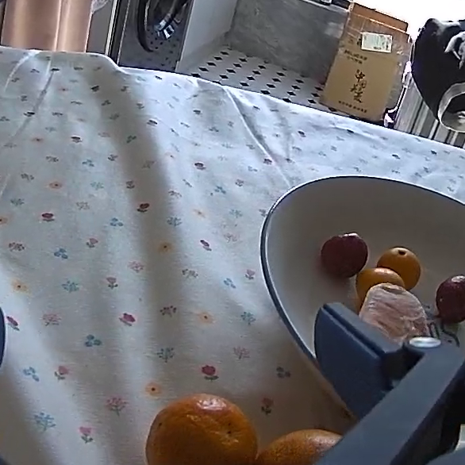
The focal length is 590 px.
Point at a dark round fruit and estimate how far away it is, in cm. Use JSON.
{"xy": [347, 252], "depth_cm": 30.6}
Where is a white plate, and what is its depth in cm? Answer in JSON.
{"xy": [452, 238], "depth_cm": 33.9}
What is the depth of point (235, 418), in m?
0.19
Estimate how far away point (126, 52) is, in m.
1.84
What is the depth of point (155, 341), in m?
0.26
